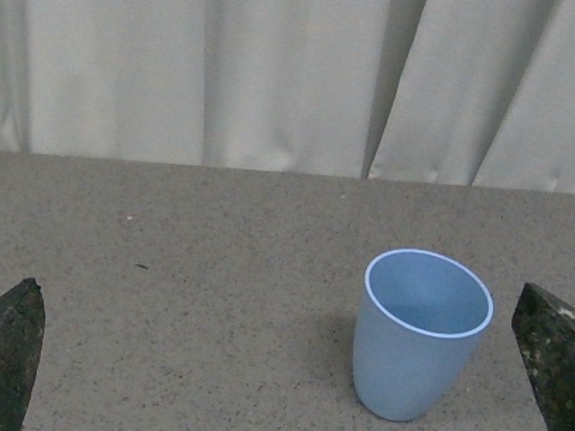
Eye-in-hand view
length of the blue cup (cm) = 11.5
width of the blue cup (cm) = 7.3
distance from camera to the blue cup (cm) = 40.0
